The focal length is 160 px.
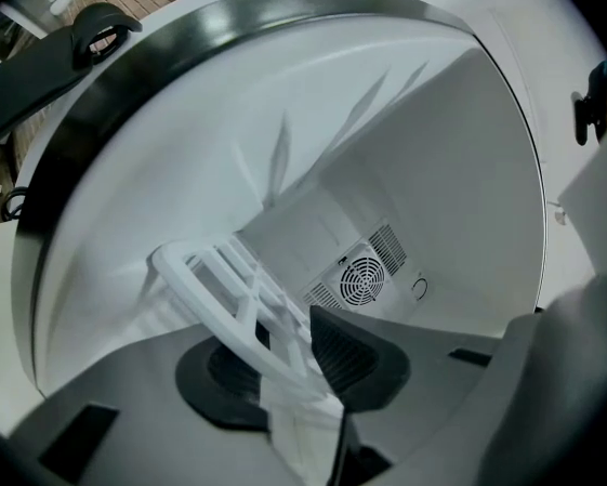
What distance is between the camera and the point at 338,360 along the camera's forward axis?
3.07 inches

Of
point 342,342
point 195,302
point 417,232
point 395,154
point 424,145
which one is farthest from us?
point 417,232

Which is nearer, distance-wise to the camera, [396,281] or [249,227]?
[249,227]

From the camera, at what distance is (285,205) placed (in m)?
0.215

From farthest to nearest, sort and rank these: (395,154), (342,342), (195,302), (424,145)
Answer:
(395,154), (424,145), (342,342), (195,302)

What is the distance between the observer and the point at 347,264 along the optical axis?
24.1cm

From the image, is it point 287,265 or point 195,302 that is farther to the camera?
point 287,265

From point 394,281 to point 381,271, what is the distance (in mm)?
41

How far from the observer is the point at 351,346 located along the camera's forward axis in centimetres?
6.9

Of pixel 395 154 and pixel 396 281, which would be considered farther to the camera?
pixel 396 281

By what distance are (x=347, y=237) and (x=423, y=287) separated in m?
0.204

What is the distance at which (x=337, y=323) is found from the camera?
0.080m

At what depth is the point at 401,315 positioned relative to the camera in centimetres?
28.5

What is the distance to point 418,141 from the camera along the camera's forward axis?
14.2 cm

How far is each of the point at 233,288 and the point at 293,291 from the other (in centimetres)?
16.3

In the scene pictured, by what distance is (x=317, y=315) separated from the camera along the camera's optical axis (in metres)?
0.094

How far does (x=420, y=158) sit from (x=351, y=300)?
21.9 centimetres

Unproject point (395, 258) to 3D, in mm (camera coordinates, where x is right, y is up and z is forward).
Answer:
(155, -27, 260)

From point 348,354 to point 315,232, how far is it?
171 millimetres

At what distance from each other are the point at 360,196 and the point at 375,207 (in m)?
0.031

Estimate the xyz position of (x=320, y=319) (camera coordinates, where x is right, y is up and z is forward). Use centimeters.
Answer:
(1.0, -4.5, 9.1)

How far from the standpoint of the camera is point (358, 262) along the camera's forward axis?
24.4 cm

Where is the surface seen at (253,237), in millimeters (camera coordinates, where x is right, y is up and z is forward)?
(-67, 7, 214)
